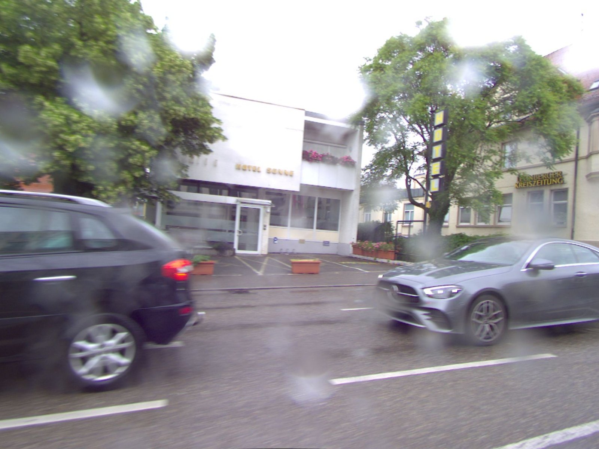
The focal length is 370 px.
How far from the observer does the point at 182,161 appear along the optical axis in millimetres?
16551

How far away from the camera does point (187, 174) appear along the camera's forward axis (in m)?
16.6

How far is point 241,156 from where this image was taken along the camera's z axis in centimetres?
1743

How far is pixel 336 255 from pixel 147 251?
14.6 meters

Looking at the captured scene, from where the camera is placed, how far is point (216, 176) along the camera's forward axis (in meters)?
17.0

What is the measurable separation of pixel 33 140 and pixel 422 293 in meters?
9.41

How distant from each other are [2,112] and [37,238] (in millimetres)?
8354

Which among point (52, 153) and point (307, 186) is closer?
point (52, 153)

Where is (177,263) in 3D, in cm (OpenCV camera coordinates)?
(-120, 37, 357)

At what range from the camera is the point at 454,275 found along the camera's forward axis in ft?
16.5

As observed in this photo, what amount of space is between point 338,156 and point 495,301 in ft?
49.0

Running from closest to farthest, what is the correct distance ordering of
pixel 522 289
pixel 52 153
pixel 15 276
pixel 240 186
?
1. pixel 15 276
2. pixel 522 289
3. pixel 52 153
4. pixel 240 186

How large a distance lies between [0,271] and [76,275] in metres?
0.55

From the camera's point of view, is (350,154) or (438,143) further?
(350,154)

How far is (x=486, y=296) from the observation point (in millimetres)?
5000

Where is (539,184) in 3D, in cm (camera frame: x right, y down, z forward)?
(1426, -227, 2259)

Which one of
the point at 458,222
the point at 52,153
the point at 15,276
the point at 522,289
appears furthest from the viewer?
the point at 458,222

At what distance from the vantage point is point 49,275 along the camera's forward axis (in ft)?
9.58

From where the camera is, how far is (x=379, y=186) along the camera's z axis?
84.2 feet

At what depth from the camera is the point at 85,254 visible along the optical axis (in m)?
3.22

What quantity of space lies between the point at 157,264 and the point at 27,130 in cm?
830

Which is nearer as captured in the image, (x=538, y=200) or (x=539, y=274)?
(x=539, y=274)

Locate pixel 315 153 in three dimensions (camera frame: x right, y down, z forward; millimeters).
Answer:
(805, -3453, 18862)
